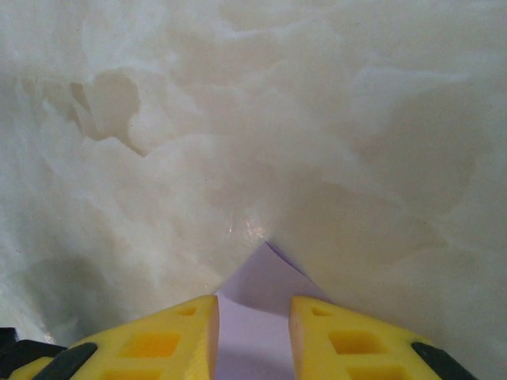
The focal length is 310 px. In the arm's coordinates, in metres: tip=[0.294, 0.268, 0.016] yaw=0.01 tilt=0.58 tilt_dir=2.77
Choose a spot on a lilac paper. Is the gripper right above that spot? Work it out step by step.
Lilac paper: pixel (254, 297)
Where the gripper would land: (265, 300)
Offset right in the picture ≈ -0.004 m
Offset up in the picture ≈ 0.000 m
Picture right, in the arm's axes = (cos(yaw), sin(yaw)) = (cos(0.01), sin(0.01)) = (1.000, 0.010)
Picture up, in the arm's axes = (-sin(yaw), cos(yaw)) = (-0.010, 1.000)
Move = offset right · picture right + offset up · picture up = -0.004 · (1.000, 0.010) + 0.000 · (-0.010, 1.000) = (-0.004, 0.000) m
New position = tip + move = (0.294, 0.268) + (-0.004, 0.000) = (0.290, 0.268) m
Distance to move = √((-0.004)² + 0.000²) = 0.004 m
Lined up (within 0.02 m)? 0.004 < 0.02, so yes
